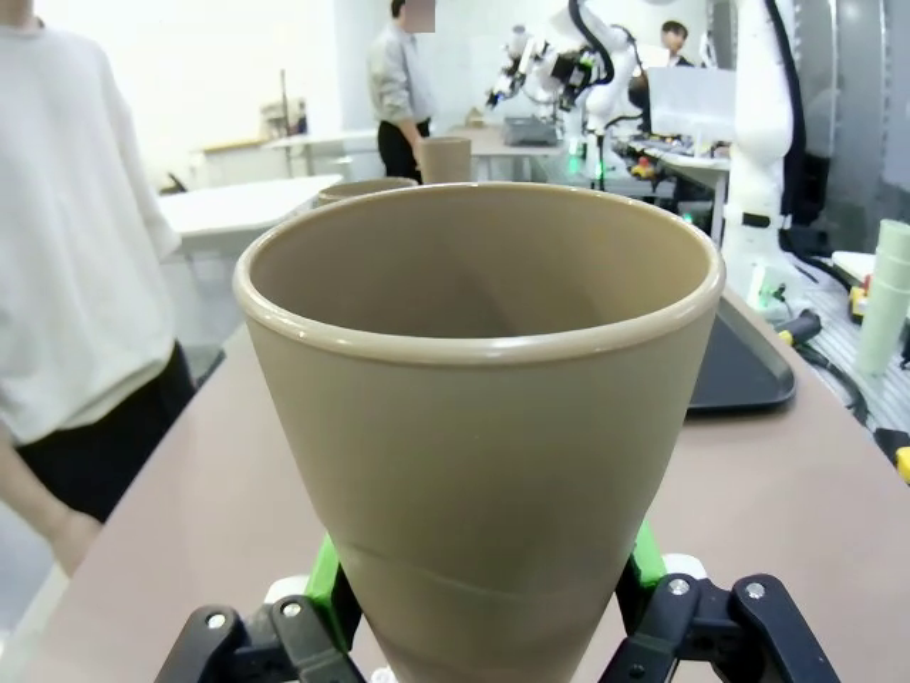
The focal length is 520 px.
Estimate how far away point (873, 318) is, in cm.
64.2
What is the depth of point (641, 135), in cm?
248.3
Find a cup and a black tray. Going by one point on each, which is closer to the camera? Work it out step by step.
Cup: pixel (444, 157), depth ≈ 75.6 cm
Black tray: pixel (747, 377), depth ≈ 42.4 cm
Comparison: 42.4 < 75.6
Closer to the camera: black tray
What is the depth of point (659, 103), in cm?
215.6
